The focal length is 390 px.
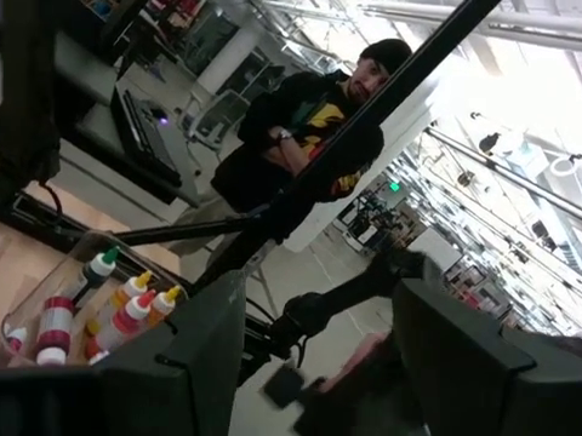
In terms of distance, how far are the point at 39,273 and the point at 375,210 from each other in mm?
4964

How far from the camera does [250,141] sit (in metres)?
1.536

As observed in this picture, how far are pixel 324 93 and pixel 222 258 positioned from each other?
939mm

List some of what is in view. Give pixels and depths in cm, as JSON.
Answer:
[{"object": "person", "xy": [315, 127], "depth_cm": 143.4}]

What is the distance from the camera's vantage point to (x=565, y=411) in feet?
0.166

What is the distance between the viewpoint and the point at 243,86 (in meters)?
4.675

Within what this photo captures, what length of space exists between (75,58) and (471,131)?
15.740ft

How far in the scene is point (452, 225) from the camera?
5.059m

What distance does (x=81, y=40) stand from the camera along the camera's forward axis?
98.8 cm

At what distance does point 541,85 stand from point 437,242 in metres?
2.255

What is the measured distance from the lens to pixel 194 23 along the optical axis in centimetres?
457.9

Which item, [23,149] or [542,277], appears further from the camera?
[542,277]

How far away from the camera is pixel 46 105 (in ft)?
1.625

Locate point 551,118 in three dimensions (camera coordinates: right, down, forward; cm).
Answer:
(245.9, -94.6, 370.6)

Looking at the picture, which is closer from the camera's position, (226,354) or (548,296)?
(226,354)

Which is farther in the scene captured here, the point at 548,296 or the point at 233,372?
the point at 548,296

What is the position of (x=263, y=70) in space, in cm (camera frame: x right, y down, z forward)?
(-32.4, -174.2, 465.5)

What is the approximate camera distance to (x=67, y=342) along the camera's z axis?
448mm
